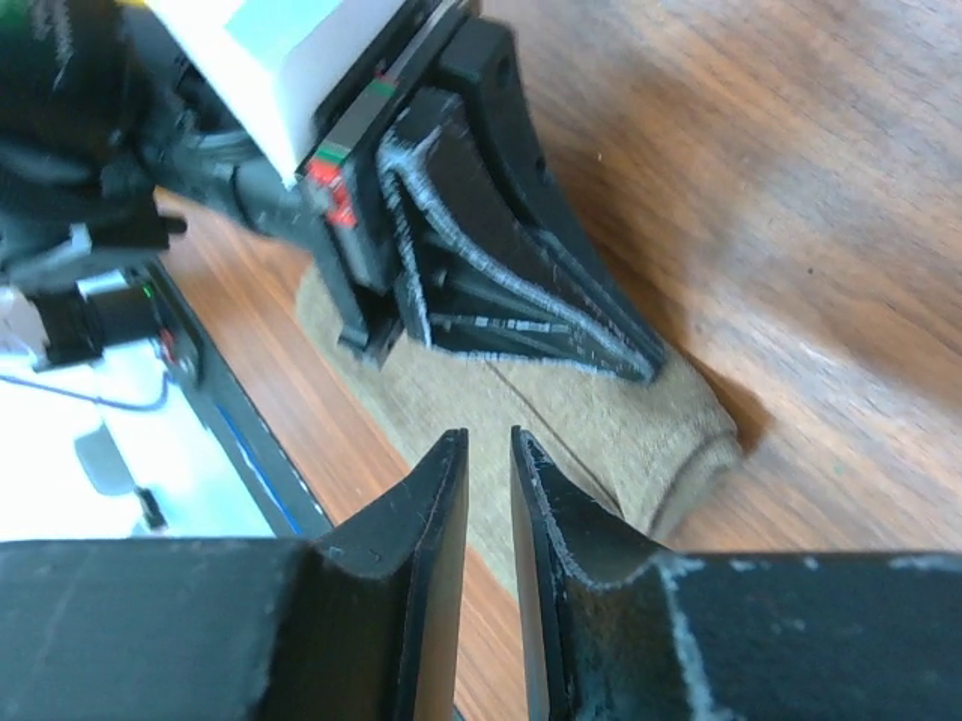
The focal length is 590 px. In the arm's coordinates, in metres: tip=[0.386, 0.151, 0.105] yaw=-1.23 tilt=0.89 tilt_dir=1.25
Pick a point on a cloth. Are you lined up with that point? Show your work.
Cloth: pixel (647, 449)
Where the gripper would land, going straight down: (640, 366)
Error right in the image ≈ -0.003 m
Error up in the image ≈ -0.039 m
Image right, in the arm's axes = (cos(yaw), sin(yaw)) = (cos(-1.23), sin(-1.23)) = (0.334, -0.942)
Image up, in the arm's axes = (-sin(yaw), cos(yaw)) = (0.942, 0.334)
Move = error right × image right + error up × image up = -0.003 × (0.334, -0.942) + (-0.039) × (0.942, 0.334) = (-0.038, -0.010) m
New position = tip + move = (0.386, 0.151) + (-0.038, -0.010) = (0.348, 0.141) m
Length of the move = √((-0.038)² + (-0.010)²) = 0.039 m
Lined up (within 0.02 m)? 0.039 ≥ 0.02, so no
